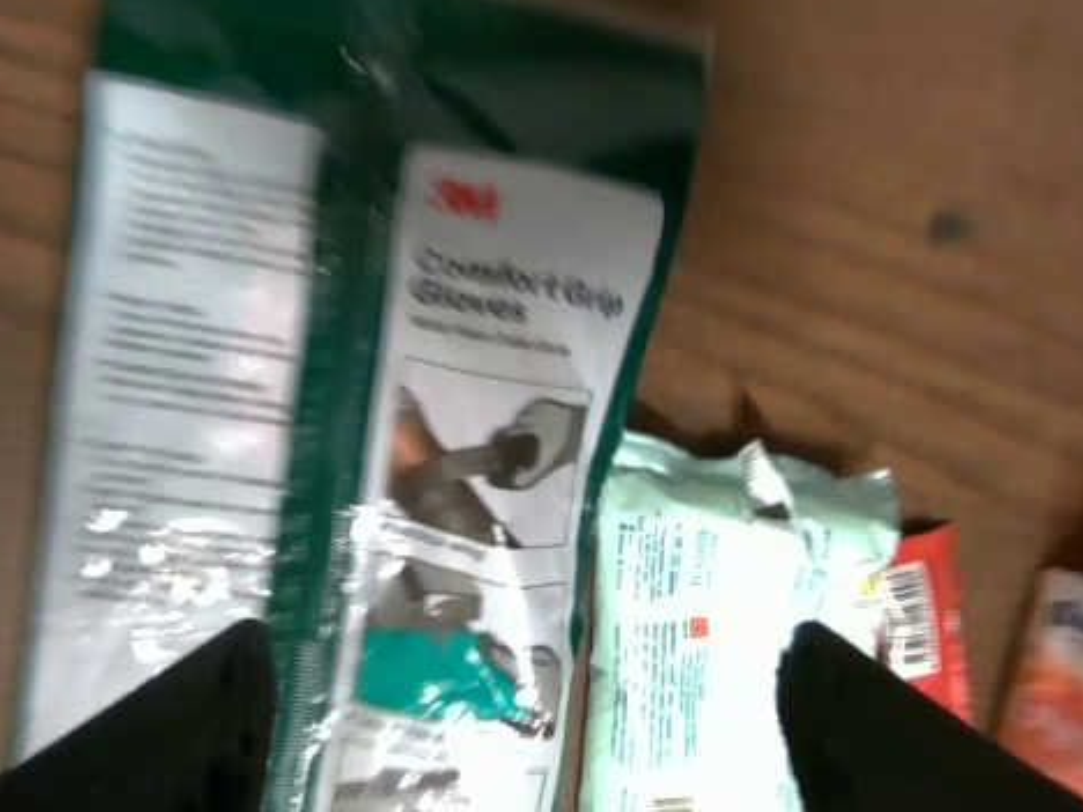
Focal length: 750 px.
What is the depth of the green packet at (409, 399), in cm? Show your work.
True size ≈ 13.1 cm
Opposite edges: (59, 363), (621, 422)
Apparent size = √((621 − 59)² + (422 − 363)²) = 565 px
Depth = focal length × true size ÷ apparent size = 750 × 13.1 ÷ 565 = 17.4 cm
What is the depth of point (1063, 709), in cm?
21.5
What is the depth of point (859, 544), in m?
0.19
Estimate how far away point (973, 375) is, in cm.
22.1
